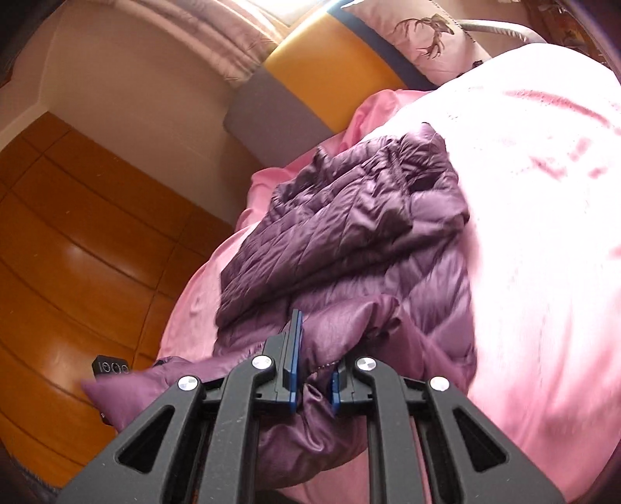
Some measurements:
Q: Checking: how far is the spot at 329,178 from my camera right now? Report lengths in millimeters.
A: Approximately 382 millimeters
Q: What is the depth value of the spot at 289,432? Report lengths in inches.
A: Approximately 3.0 inches
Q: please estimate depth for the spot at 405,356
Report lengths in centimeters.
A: Approximately 10.3 centimeters
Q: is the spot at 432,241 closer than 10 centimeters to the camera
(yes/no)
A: No
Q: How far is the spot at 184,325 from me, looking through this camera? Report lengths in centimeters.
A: Approximately 83.3 centimeters
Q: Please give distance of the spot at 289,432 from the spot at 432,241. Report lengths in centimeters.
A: Approximately 18.5 centimeters
